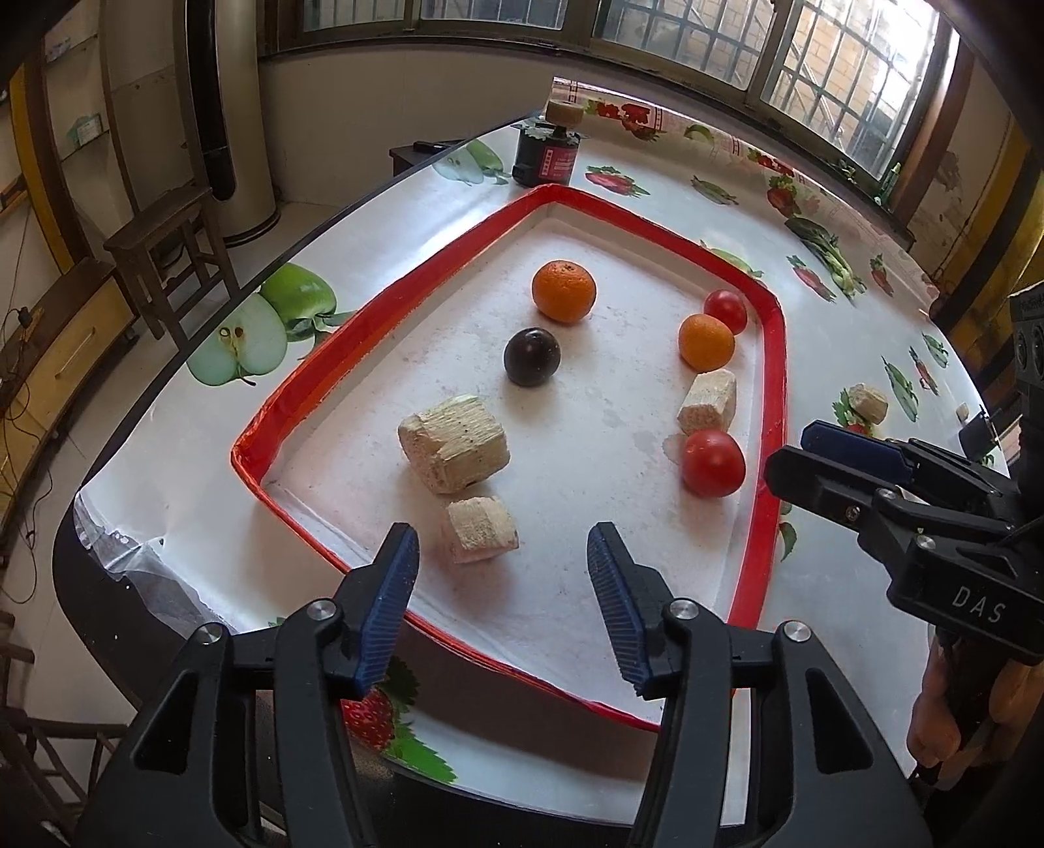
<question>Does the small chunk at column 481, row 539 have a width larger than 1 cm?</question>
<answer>yes</answer>
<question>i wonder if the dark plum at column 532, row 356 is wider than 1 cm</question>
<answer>yes</answer>
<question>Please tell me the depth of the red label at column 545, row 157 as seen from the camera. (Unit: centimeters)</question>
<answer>Roughly 30.7 cm from the viewpoint.</answer>
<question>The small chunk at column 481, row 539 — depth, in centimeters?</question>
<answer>13.0 cm, roughly.</answer>
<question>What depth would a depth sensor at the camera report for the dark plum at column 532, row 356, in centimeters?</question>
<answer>The dark plum at column 532, row 356 sits about 18.0 cm away.</answer>
